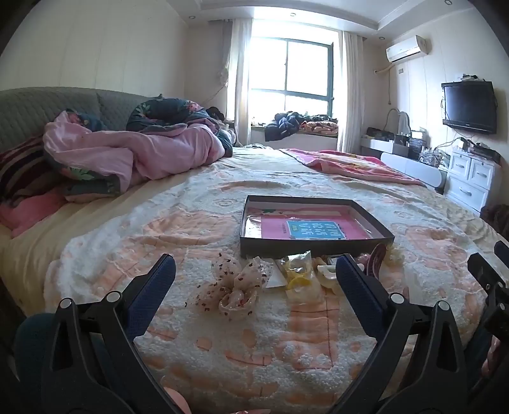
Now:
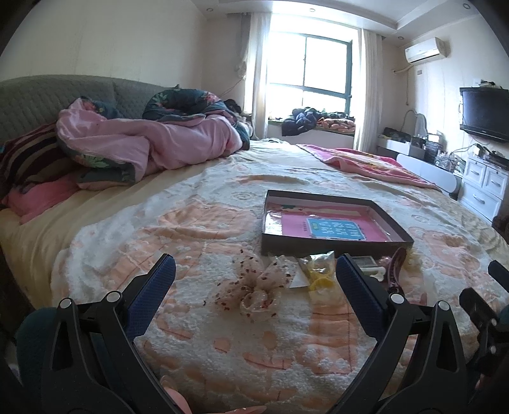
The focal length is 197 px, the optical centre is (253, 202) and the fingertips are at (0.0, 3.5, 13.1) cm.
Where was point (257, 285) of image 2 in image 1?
[235, 285]
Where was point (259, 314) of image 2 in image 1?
[235, 312]
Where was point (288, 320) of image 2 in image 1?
[266, 319]
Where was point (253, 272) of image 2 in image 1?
[231, 274]
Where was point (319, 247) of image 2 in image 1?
[298, 248]
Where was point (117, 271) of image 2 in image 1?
[105, 278]
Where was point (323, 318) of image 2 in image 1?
[302, 315]
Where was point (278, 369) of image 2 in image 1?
[259, 366]
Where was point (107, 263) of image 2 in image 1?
[95, 272]
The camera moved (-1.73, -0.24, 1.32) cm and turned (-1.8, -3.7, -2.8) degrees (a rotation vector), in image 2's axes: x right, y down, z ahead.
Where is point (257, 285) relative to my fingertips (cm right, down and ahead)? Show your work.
Same point in image 1: (235, 285)
Lens distortion: too large to triangulate
Depth by eye: about 20.5 cm
Right of the camera: about 0.4 cm
Down from the camera: about 9.1 cm
Offset = (right, down, depth) - fingertips = (0.4, 9.1, 20.5) - (0.0, 3.5, 13.1) = (0.4, 5.6, 7.4) cm
Between the fingers? no
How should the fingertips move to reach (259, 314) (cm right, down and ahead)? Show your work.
Same point in image 1: (235, 312)
Lens distortion: too large to triangulate
Depth by eye: about 16.6 cm
Right of the camera: about 0.5 cm
Down from the camera: about 10.6 cm
Offset = (right, down, depth) - fingertips = (0.5, 10.6, 16.6) - (0.0, 3.5, 13.1) = (0.5, 7.1, 3.5) cm
Between the fingers? no
